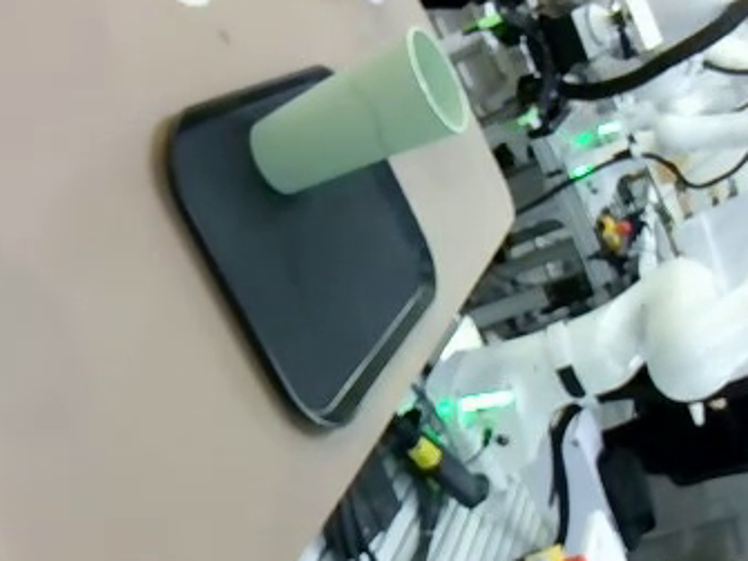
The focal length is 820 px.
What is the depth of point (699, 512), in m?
4.228
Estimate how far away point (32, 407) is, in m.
0.390
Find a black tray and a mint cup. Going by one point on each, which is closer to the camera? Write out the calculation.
Black tray: at (324, 271), depth ≈ 68.1 cm
Mint cup: at (398, 101), depth ≈ 56.8 cm
Comparison: 56.8 < 68.1
Answer: mint cup
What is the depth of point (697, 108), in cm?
244.2
